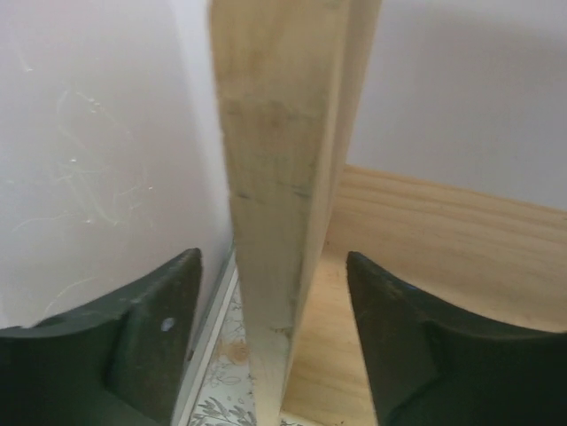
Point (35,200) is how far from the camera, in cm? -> approximately 16.3 cm
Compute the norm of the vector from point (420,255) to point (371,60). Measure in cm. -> approximately 18.7 cm
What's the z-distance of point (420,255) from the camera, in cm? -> approximately 23.9 cm
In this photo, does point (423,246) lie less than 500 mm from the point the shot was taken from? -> yep
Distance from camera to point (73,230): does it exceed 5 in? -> yep
